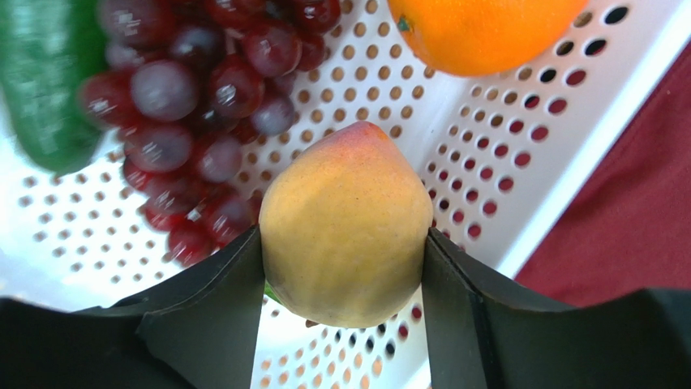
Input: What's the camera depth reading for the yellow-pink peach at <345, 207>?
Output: 11.8 cm
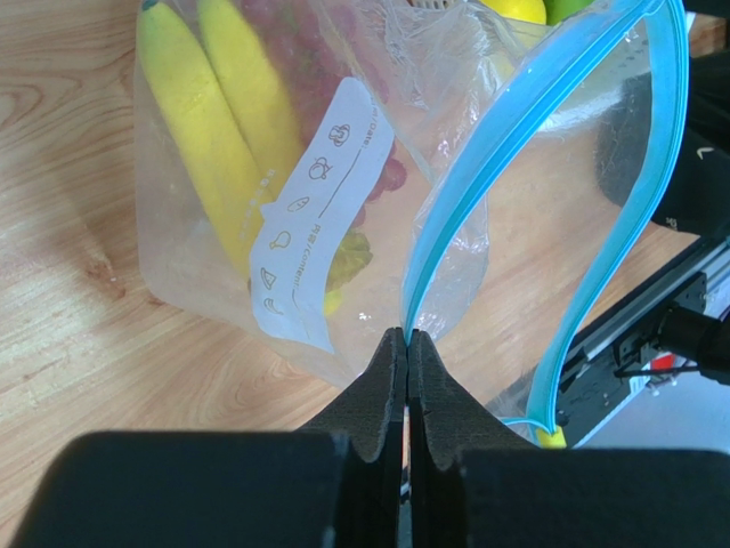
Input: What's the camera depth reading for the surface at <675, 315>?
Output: 60.2 cm
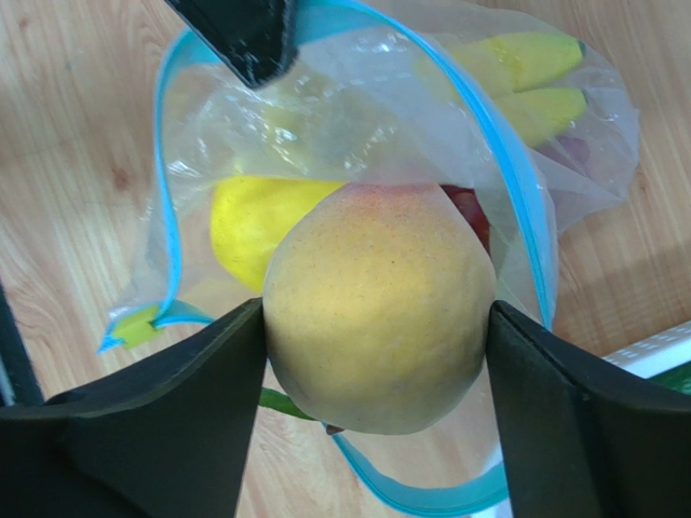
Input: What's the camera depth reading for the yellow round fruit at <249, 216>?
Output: 19.0 cm
